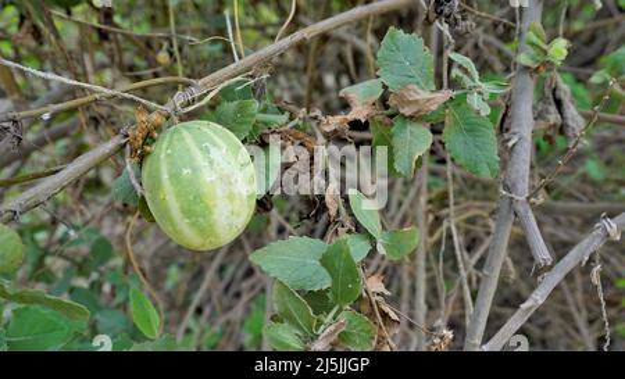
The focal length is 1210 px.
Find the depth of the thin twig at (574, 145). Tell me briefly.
Estimated at 22.1 inches.
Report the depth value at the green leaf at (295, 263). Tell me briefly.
Its depth is about 19.6 inches.
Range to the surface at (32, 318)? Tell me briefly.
It's about 22.0 inches away.
